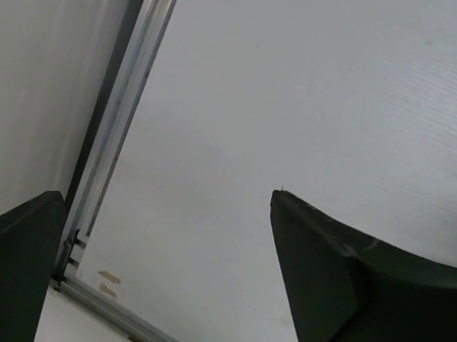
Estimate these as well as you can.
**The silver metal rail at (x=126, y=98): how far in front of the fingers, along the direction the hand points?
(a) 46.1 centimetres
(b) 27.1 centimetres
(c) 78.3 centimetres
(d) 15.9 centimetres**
(b) 27.1 centimetres

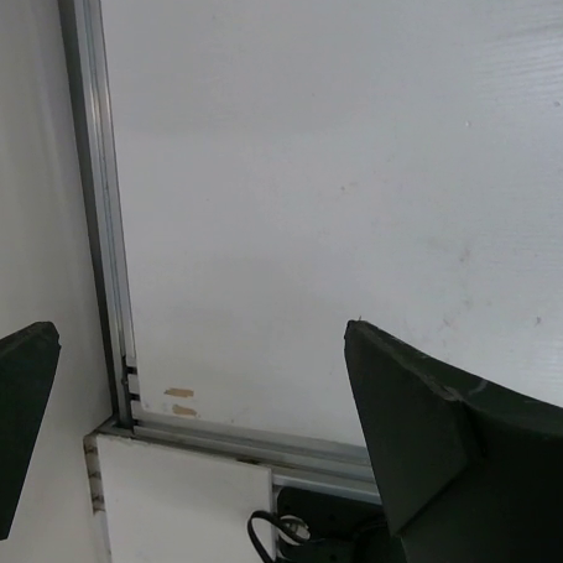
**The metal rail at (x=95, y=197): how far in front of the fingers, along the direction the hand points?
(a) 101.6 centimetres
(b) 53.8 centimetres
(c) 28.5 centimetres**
(c) 28.5 centimetres

